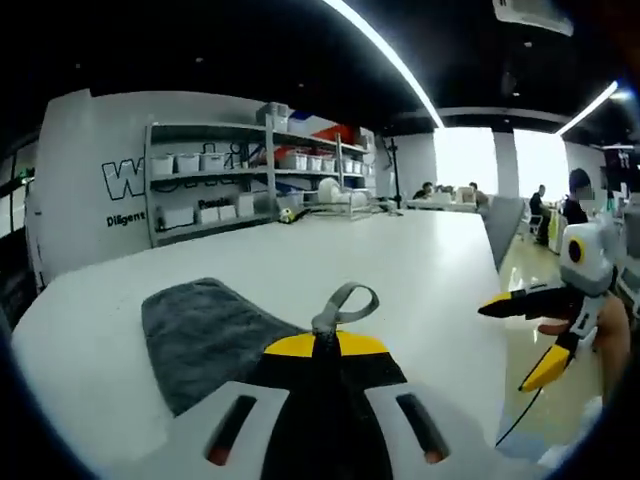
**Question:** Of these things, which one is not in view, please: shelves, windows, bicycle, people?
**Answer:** Bicycle

**Question:** Tell me the distance from the viewpoint to the towel seen at (204, 329).
**Answer:** 20 cm

**Question:** Does the camera see pixel (395, 124) at a greater distance than the point seen at (334, 195)? Answer yes or no.
**Answer:** Yes

**Question:** Depth estimate for pixel (175, 207), please.
**Answer:** 213 cm

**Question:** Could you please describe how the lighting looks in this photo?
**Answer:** The windows and ceiling strip lights are very bright, while the ceiling and the edges of the photo are dark.

**Question:** Please give distance of the towel seen at (204, 329) from the point seen at (334, 195).
**Answer:** 114 cm

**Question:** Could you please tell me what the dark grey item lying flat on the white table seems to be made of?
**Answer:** Soft, fluffy fabric

